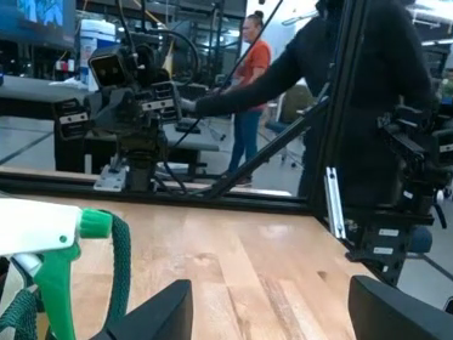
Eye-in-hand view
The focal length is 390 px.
Question: The green spray bottle located at column 29, row 231 sits on which side of the fingers, left or right?
Answer: Left

Question: Compute the distance along the gripper's forward axis from the finger tips to the green spray bottle located at column 29, row 231. In centimetres, please. No need to be exact. Don't use digits.
Answer: Seven centimetres

